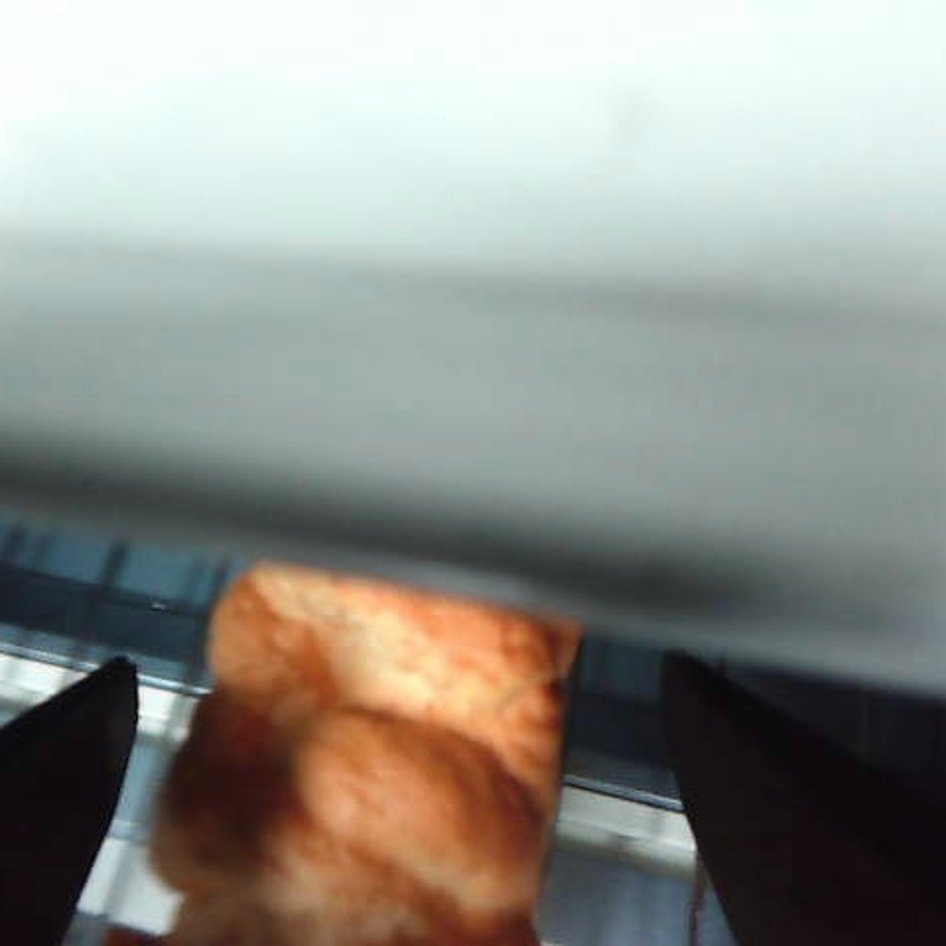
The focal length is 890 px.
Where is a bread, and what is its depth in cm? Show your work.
Position in the image: (357, 797)
Edges: (184, 747), (555, 802)
Apparent size = √((555 − 184)² + (802 − 747)²) = 375 px
Physical size ≈ 4.9 cm
Distance = focal length × physical size / apparent size = 890 × 4.9 / 375 = 11.6 cm
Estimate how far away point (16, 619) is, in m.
0.22
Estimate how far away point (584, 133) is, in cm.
7.7
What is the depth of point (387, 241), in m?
0.09
